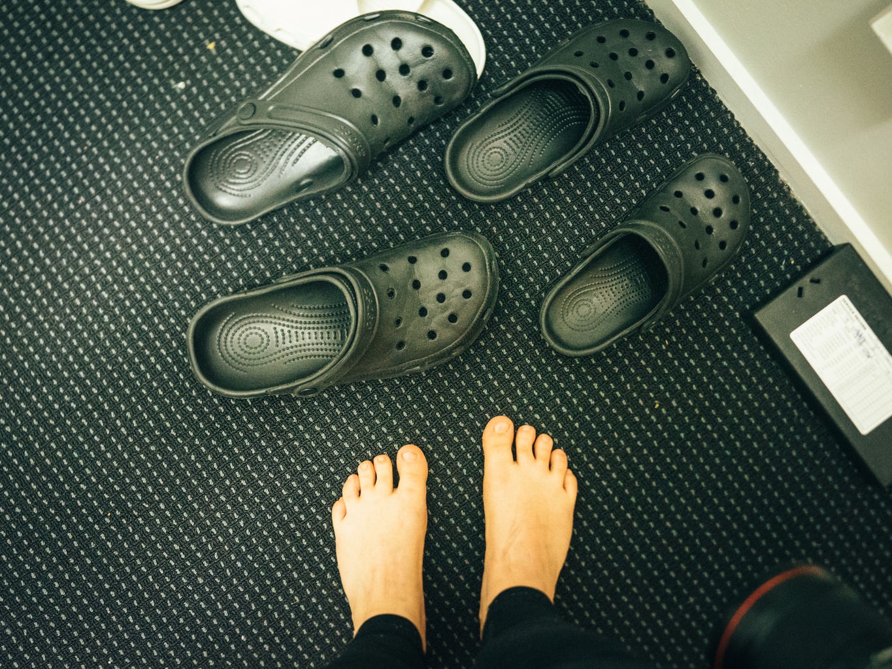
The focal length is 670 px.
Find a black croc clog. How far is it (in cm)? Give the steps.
Location: (348, 320)
Edge pixels: (193, 363), (498, 280)
Size in pixels = √((498 − 193)² + (363 − 280)²) = 316 px
Real size ≈ 29.0 cm
Distance = focal length × real size ÷ size in pixels = 670 × 29.0 ÷ 316 = 61.5 cm
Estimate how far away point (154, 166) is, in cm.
63.3
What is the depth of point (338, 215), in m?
0.636
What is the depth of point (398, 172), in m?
0.635
